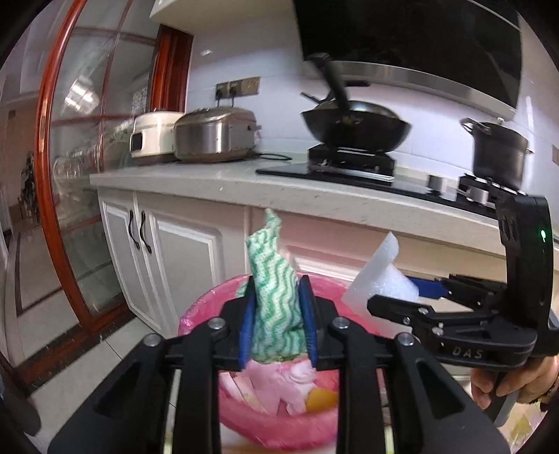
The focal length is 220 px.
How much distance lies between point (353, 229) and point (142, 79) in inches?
51.63

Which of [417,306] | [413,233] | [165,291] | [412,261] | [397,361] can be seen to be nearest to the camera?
[397,361]

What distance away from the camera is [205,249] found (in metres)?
0.449

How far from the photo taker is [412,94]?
0.599m

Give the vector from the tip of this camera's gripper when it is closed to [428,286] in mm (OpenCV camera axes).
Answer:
(143, 19, 33)

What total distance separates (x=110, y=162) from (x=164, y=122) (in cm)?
42.2

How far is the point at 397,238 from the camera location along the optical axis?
276 mm

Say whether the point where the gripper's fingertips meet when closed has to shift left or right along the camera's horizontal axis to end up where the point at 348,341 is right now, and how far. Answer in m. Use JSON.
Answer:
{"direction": "right", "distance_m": 0.026}

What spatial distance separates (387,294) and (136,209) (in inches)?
24.66

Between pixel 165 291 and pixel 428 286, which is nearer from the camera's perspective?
pixel 428 286

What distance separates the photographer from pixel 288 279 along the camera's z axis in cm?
11.2

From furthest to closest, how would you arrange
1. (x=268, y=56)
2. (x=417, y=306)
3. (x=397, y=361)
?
1. (x=268, y=56)
2. (x=417, y=306)
3. (x=397, y=361)

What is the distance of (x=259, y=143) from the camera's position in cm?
92.4

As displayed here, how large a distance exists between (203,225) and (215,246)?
0.164 ft

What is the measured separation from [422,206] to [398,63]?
63.6cm

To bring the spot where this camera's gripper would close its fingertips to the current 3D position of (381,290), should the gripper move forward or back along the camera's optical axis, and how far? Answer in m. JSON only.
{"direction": "forward", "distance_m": 0.032}

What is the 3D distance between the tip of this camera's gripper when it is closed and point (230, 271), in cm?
32.8

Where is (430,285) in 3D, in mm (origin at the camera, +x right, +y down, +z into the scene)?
(144, 53, 163)

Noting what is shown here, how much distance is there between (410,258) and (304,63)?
2.503 feet

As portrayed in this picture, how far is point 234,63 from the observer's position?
2.707 ft

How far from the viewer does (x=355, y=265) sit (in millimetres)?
327

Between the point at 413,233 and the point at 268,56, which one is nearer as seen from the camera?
the point at 413,233

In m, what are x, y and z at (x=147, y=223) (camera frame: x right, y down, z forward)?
(-0.363, -0.019, 0.517)

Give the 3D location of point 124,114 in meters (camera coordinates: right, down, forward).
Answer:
(-0.815, -0.612, 0.799)

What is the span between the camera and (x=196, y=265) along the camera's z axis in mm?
483

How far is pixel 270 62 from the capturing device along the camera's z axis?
2.515 ft
